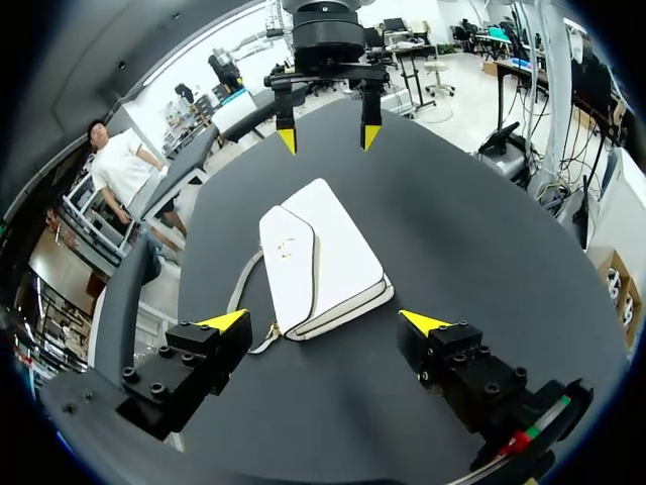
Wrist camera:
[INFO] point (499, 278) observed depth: 19.4 cm.
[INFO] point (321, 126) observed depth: 61.5 cm.
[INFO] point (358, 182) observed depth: 38.8 cm.
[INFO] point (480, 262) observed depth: 21.6 cm.
